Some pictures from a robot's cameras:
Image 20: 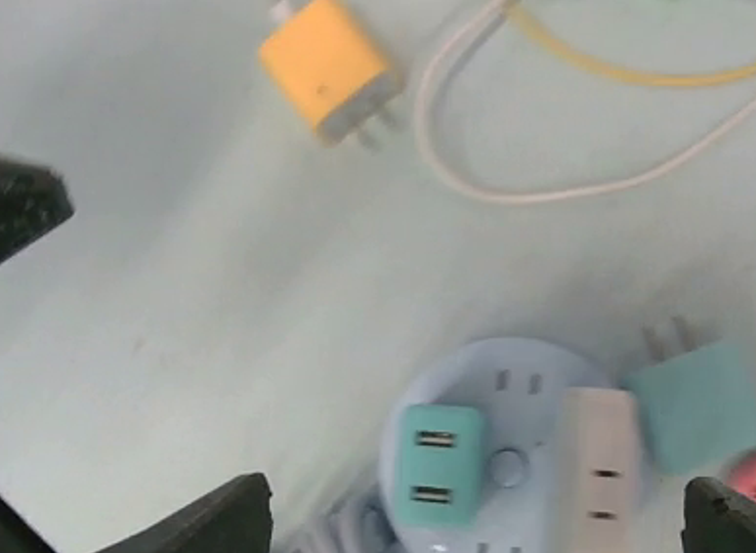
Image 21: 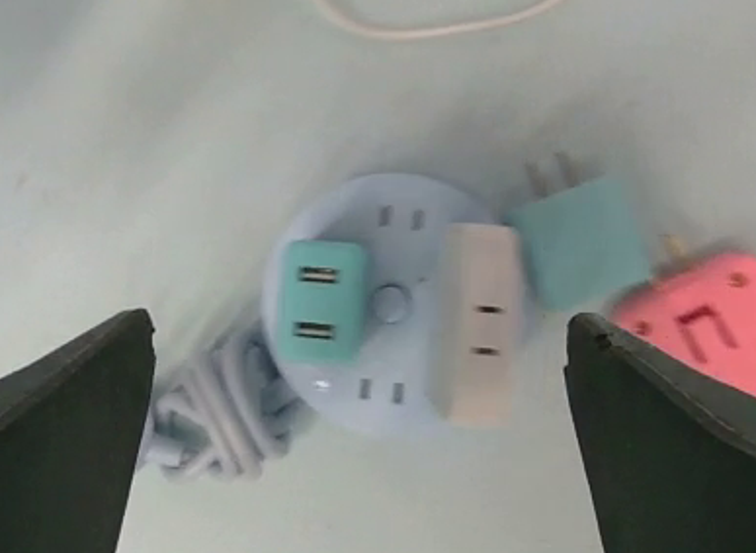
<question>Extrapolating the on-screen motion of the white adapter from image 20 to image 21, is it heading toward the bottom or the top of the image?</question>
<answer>The top</answer>
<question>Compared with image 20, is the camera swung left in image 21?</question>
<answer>No</answer>
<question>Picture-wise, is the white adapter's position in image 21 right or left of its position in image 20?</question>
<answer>Left</answer>
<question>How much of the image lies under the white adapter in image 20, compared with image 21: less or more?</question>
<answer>Less</answer>
